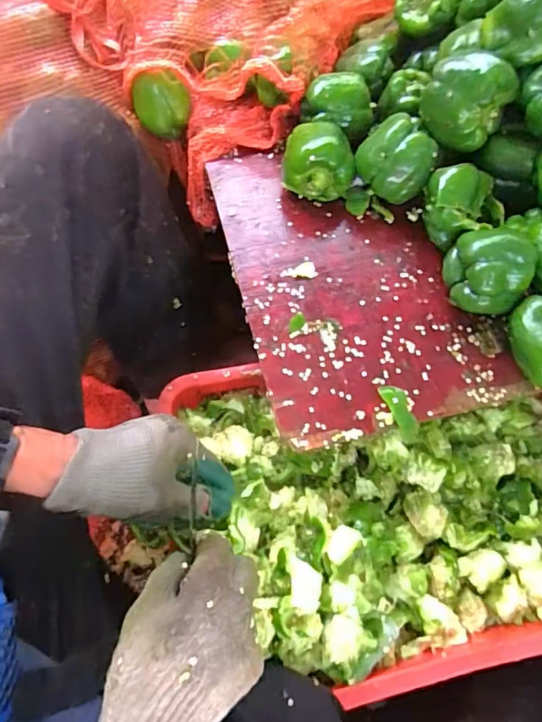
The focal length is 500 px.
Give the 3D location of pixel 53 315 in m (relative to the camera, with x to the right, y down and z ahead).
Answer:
(-0.194, -0.041, 0.446)

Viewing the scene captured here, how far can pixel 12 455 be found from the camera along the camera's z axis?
36.7cm

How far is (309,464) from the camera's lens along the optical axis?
57.8 cm

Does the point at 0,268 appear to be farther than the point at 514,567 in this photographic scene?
No

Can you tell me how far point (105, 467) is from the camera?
0.39m

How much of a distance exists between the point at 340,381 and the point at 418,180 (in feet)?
0.78

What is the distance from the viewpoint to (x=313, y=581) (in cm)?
46.6

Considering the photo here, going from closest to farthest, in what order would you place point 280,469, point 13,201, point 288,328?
point 13,201 < point 288,328 < point 280,469

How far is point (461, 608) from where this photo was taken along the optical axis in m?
0.54

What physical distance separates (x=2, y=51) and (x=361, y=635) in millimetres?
727

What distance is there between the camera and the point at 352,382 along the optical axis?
1.627ft

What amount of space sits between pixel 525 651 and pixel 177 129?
2.257ft

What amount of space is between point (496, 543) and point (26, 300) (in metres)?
0.55

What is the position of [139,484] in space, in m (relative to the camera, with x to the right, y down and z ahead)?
(-0.102, 0.096, 0.391)

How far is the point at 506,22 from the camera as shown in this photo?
19.24 inches

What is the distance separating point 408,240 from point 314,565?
0.36m

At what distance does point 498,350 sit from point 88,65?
0.57 meters

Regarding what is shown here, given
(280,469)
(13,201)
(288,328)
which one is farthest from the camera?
(280,469)

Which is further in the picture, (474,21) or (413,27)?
(413,27)

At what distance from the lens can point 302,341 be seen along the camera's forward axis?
51.1cm

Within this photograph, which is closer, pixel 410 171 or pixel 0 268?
pixel 0 268

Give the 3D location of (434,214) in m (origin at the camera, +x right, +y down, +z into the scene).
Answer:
(0.173, -0.155, 0.520)

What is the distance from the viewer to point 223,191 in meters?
0.59
